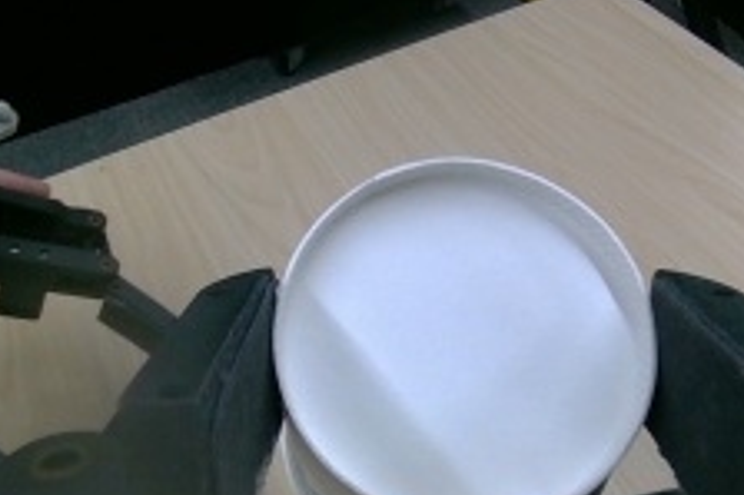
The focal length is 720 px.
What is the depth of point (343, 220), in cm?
9.4
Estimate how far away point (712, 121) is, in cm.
48.9
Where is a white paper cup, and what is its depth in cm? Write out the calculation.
Position in the image: (466, 343)
Opposite edges: (280, 372), (652, 372)
Size in pixels = 652 - 280 = 372 px
True size ≈ 4.6 cm
Distance from the camera = focal length × true size / size in pixels = 720 × 4.6 / 372 = 8.9 cm
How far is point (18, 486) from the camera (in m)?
0.062
